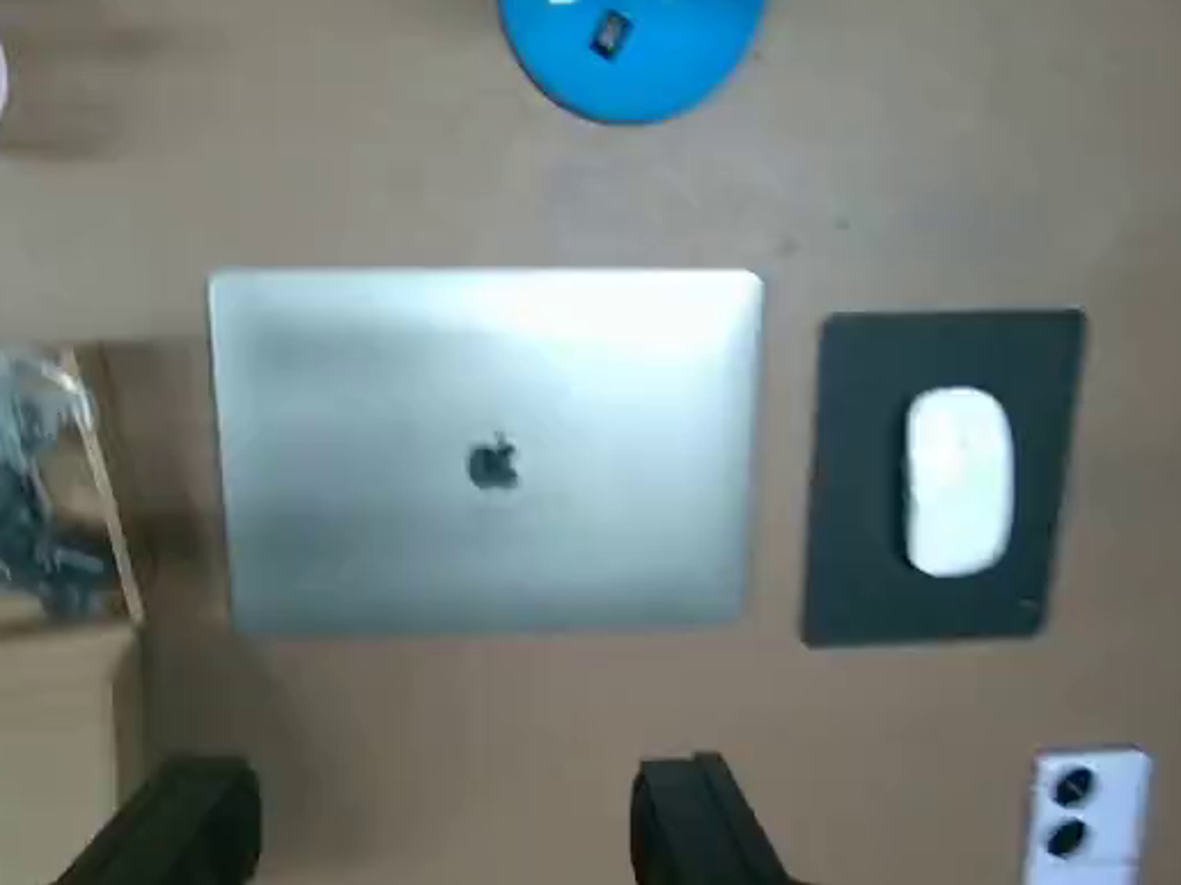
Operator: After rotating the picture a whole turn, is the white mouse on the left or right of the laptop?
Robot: right
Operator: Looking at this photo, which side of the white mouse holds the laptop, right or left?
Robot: left
